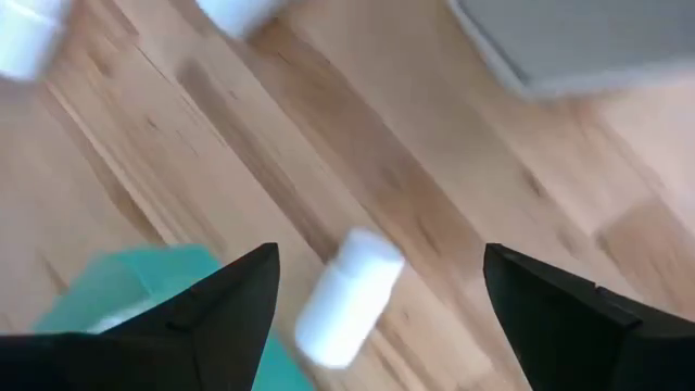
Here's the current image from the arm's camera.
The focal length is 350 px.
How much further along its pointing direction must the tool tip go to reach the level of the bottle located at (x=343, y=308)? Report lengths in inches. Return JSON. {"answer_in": 2.3}
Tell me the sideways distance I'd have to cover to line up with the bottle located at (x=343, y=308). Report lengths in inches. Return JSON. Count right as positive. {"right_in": -0.6}
